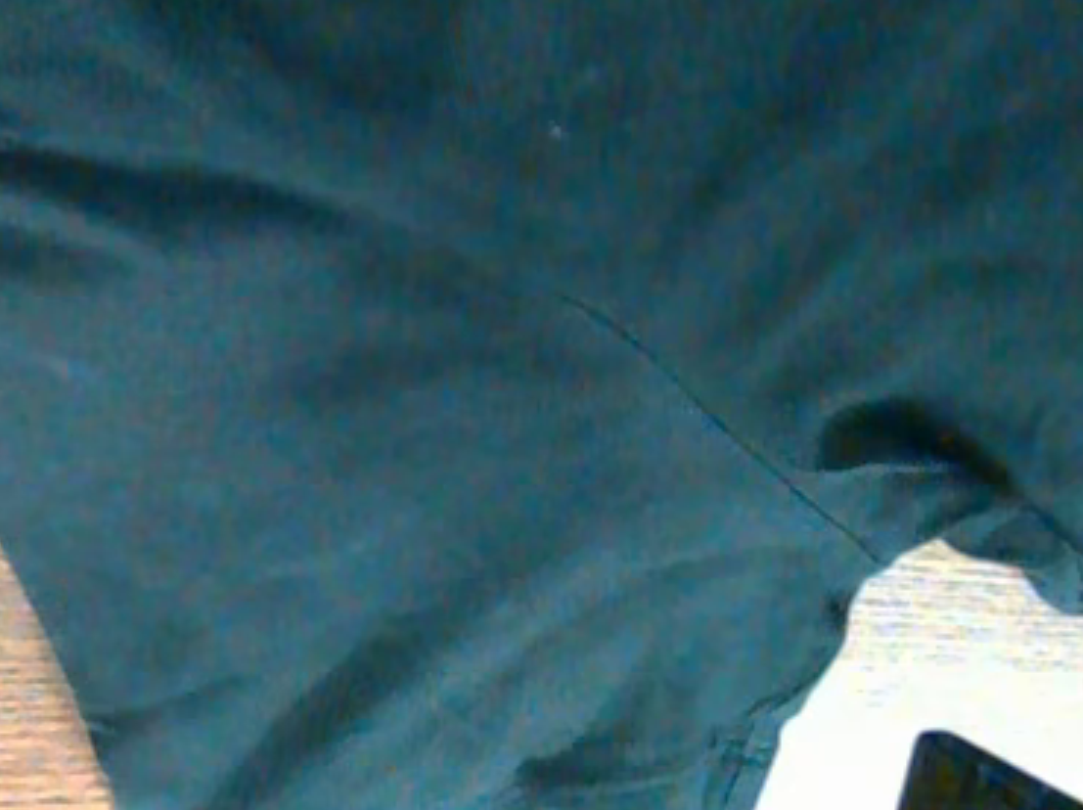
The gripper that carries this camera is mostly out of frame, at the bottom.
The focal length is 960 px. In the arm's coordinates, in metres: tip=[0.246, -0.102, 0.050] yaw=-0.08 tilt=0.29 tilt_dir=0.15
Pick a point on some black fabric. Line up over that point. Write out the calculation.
Black fabric: at (518, 277)
Spot straight below the gripper: (330, 517)
Error right in the image ~ 0.030 m
Error up in the image ~ 0.037 m
Image right, in the arm's axes = (cos(yaw), sin(yaw)) = (cos(-0.08), sin(-0.08)) = (0.997, -0.080)
Image up, in the arm's axes = (-sin(yaw), cos(yaw)) = (0.080, 0.997)
Move = error right * image right + error up * image up = 0.030 * (0.997, -0.080) + 0.037 * (0.080, 0.997) = (0.033, 0.034) m
Goal = tip + move = (0.246, -0.102) + (0.033, 0.034) = (0.279, -0.068) m
Distance to move = sqrt(0.033**2 + 0.034**2) = 0.047 m
Lined up before the move (within 0.02 m)? 0.047 >= 0.02, so no
